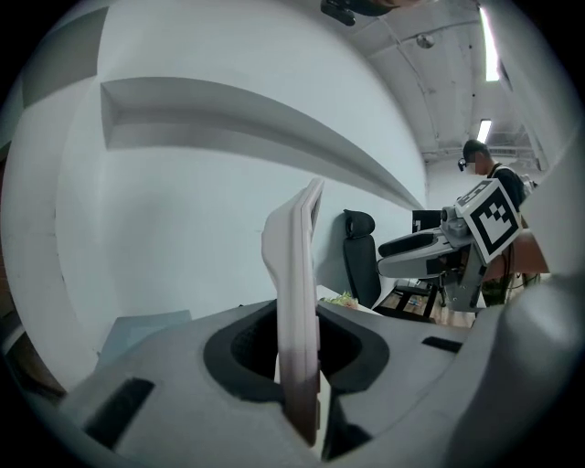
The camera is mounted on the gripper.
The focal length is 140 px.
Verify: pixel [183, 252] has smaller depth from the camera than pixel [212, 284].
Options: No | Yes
Yes
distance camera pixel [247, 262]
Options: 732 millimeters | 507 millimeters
507 millimeters
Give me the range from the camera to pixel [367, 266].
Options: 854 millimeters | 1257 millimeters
854 millimeters
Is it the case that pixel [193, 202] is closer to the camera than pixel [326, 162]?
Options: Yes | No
Yes
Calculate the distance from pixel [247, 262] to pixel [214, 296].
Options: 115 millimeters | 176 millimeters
176 millimeters
